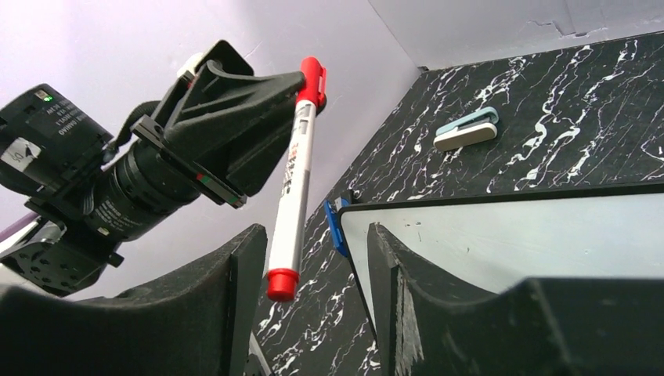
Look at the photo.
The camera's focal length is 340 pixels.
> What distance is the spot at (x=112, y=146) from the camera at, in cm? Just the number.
24.3
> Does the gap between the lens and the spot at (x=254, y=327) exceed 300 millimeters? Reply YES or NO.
YES
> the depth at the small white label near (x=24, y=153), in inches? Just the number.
8.4
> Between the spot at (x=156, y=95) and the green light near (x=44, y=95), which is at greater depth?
spot at (x=156, y=95)
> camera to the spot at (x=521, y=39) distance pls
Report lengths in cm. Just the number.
62.0
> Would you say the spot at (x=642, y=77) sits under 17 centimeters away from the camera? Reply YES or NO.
NO
